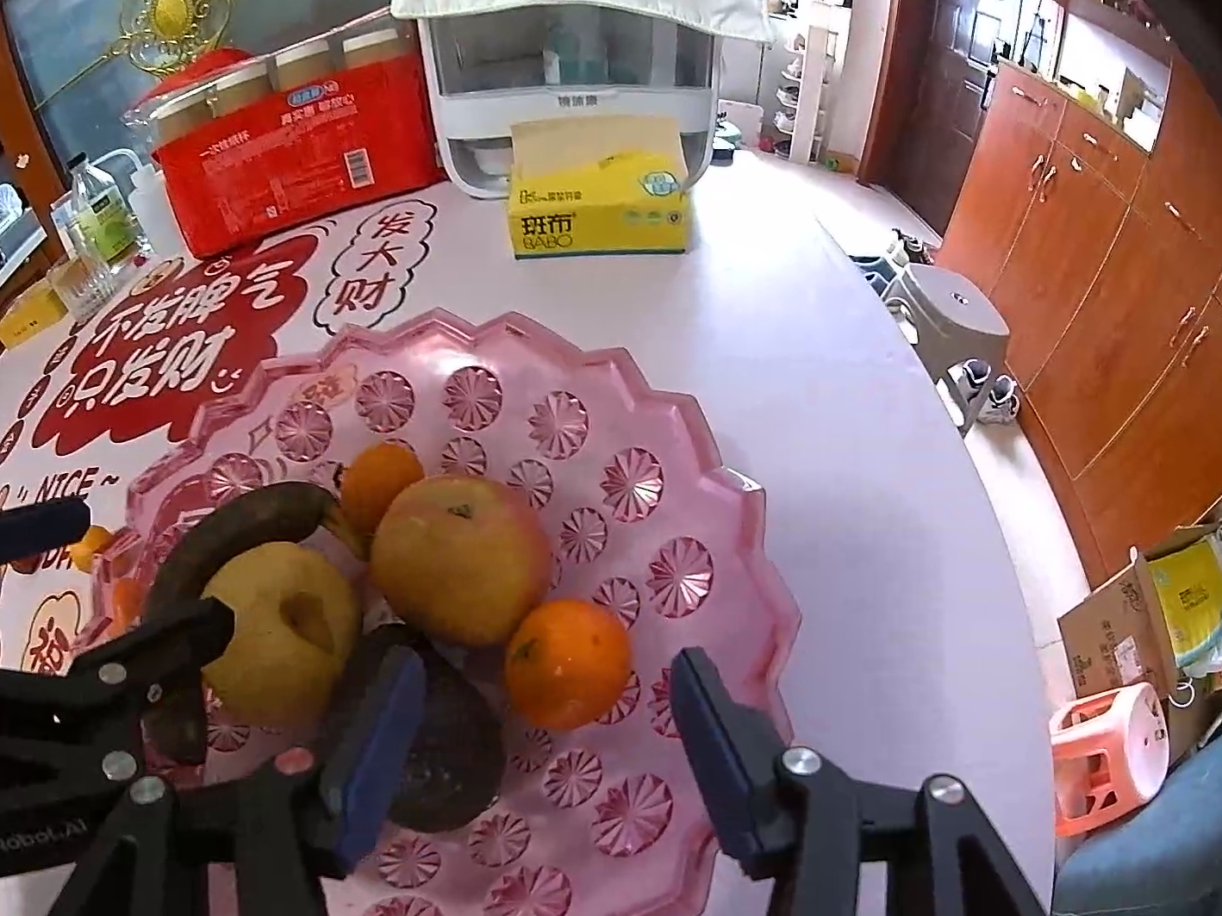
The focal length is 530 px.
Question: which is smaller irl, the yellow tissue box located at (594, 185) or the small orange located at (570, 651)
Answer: small orange

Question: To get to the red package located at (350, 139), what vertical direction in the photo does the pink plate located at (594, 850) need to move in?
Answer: up

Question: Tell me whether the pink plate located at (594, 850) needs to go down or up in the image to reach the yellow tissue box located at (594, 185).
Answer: up

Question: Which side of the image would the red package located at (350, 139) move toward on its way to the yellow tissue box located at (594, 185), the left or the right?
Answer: right

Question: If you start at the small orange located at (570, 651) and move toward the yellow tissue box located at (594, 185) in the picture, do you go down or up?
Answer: up

